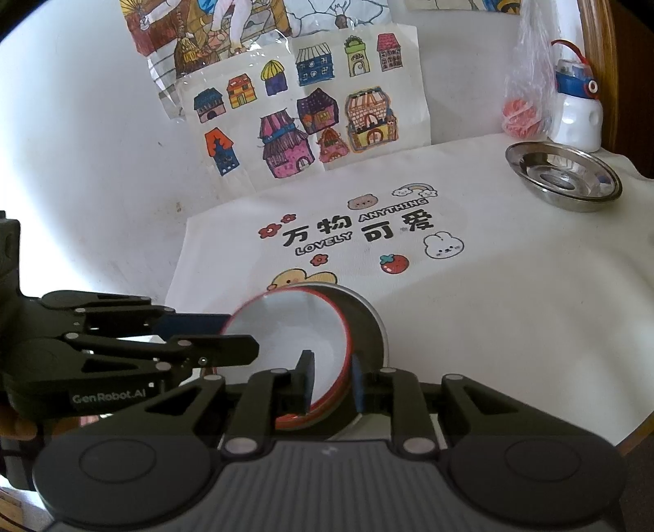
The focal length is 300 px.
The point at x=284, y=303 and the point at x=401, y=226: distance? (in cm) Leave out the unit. 19.6
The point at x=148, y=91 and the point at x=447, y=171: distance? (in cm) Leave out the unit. 48.3
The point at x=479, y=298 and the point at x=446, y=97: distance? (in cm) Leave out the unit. 38.3
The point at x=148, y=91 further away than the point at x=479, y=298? Yes.
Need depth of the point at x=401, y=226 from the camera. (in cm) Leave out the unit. 33.0
